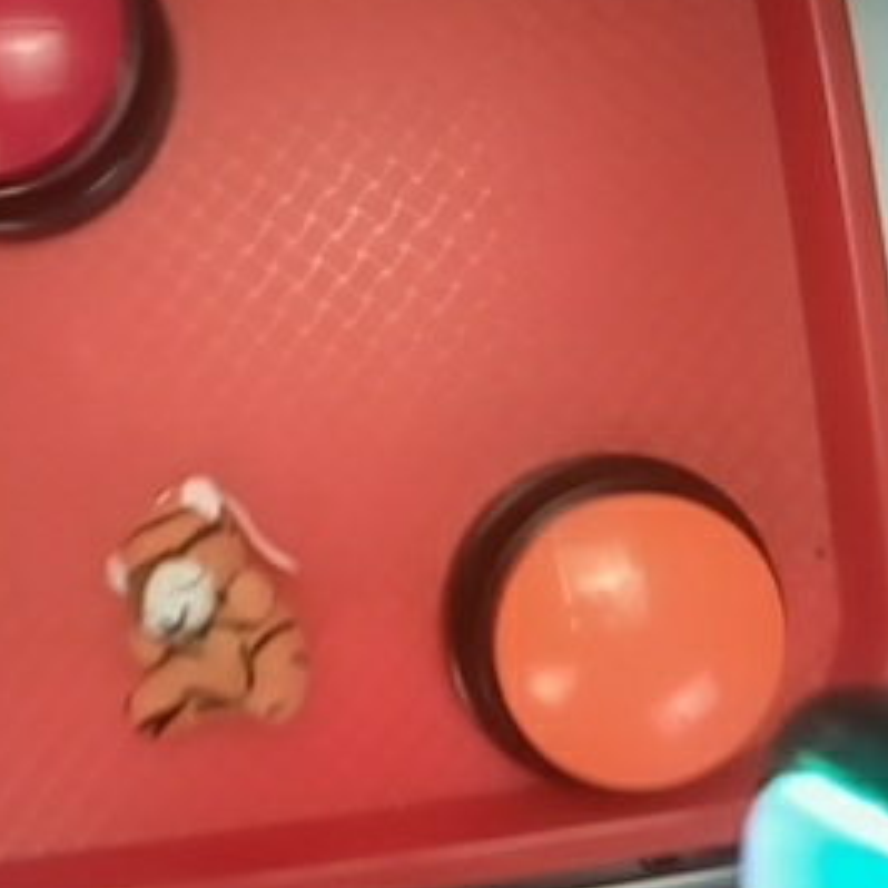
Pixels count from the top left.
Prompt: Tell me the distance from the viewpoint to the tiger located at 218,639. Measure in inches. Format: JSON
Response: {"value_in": 10.5}

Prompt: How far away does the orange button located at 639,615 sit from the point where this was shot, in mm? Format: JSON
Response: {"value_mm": 259}

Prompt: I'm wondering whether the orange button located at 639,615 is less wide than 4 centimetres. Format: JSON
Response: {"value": false}

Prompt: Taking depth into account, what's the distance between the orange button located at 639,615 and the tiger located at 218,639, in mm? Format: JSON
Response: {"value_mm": 100}

